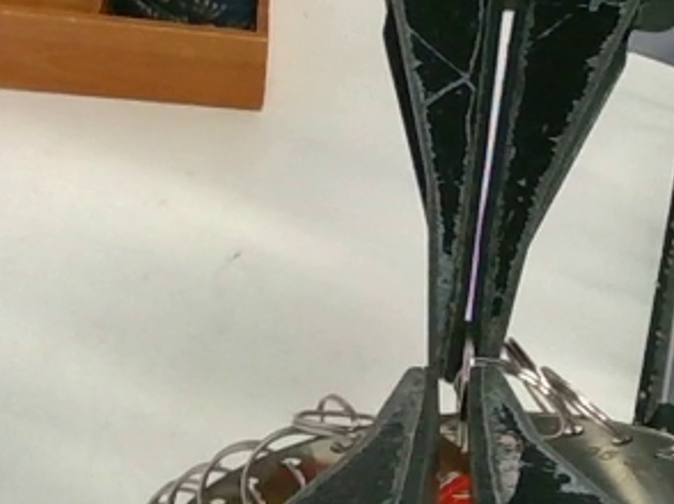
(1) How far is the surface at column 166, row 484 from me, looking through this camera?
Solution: about 0.337 m
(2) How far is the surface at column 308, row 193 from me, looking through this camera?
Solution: about 0.485 m
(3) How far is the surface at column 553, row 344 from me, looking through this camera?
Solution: about 0.431 m
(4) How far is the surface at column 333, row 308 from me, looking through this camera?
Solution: about 0.432 m
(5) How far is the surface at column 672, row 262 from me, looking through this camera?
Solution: about 0.483 m
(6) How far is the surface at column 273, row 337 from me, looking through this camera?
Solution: about 0.416 m
